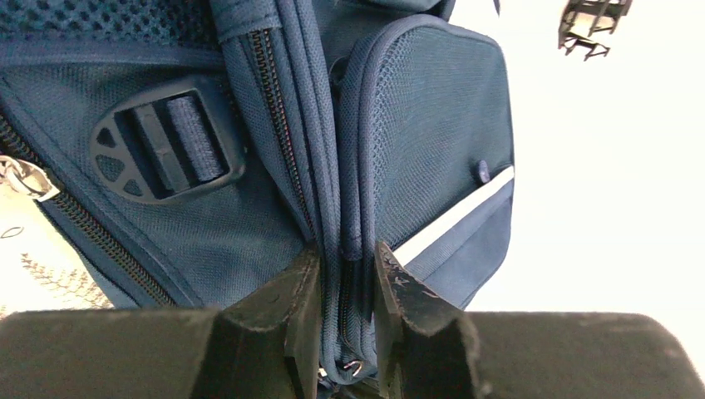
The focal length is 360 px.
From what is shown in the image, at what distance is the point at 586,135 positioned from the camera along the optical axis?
2.174 ft

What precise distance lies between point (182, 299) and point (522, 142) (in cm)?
72.3

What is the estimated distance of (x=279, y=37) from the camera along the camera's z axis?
111mm

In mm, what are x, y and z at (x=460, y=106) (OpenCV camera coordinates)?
(65, -59, 219)

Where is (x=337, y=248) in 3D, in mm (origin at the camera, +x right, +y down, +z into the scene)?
(-6, 17, 131)

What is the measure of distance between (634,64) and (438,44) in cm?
63.4

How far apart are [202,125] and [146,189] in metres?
0.029

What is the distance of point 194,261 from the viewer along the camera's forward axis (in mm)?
150

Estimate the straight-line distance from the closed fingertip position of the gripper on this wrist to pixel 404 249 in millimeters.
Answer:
41

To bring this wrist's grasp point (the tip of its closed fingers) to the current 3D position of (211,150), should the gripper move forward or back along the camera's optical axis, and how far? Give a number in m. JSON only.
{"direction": "back", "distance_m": 0.026}

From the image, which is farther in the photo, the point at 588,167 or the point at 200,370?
the point at 588,167

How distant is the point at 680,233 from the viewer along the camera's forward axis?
61.1cm

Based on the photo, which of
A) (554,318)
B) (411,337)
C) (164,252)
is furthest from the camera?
(164,252)

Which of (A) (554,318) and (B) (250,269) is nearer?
(A) (554,318)

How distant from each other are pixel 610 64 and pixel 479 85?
22.15 inches

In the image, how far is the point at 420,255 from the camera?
0.191 m

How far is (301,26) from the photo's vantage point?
0.112 meters

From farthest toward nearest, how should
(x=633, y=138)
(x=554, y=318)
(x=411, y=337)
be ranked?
(x=633, y=138), (x=411, y=337), (x=554, y=318)

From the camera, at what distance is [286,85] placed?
0.373 feet

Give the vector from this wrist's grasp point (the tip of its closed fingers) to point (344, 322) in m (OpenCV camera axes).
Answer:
(-0.002, 0.028, -0.008)

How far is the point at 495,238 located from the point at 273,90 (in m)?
0.218

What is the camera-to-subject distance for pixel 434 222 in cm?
20.0

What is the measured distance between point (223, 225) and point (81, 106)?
0.212 ft

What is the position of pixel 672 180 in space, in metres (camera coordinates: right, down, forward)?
(0.546, -0.039, 0.608)

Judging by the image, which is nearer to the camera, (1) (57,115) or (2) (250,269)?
(1) (57,115)

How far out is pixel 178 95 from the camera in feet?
0.384

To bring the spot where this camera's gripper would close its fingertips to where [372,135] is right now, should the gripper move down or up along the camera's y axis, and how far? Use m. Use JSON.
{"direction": "up", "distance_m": 0.045}
